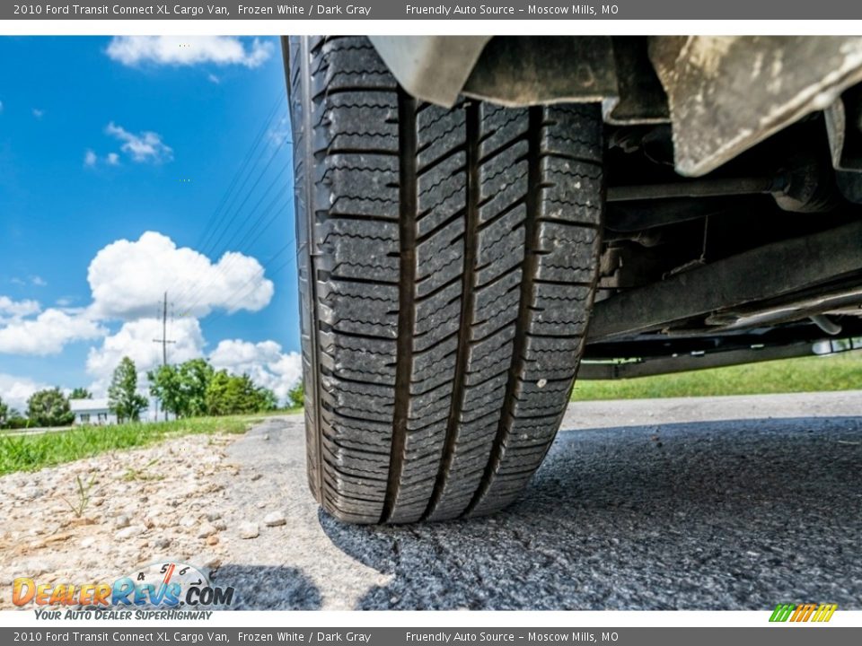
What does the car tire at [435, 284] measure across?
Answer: 20.5 cm wide.
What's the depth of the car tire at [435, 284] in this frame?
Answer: The depth is 46.1 cm.
